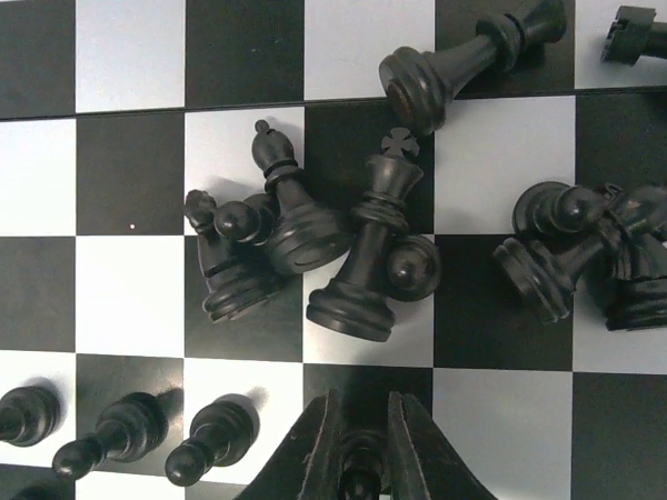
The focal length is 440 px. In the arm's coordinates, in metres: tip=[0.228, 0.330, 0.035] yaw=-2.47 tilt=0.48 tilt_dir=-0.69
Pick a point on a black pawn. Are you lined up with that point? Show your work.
Black pawn: at (220, 439)
Spot straight below the gripper: (368, 406)
Error right in the picture ≈ -0.033 m
Error up in the picture ≈ -0.006 m
Picture right, in the arm's axes = (cos(yaw), sin(yaw)) = (cos(-2.47), sin(-2.47)) = (-0.783, -0.622)
Picture up, in the arm's axes = (-sin(yaw), cos(yaw)) = (0.622, -0.783)
Move = error right × picture right + error up × picture up = -0.033 × (-0.783, -0.622) + (-0.006) × (0.622, -0.783) = (0.022, 0.025) m
New position = tip + move = (0.228, 0.330) + (0.022, 0.025) = (0.250, 0.355) m
Length of the move = √(0.022² + 0.025²) = 0.033 m
Lined up (within 0.02 m)? 0.033 ≥ 0.02, so no
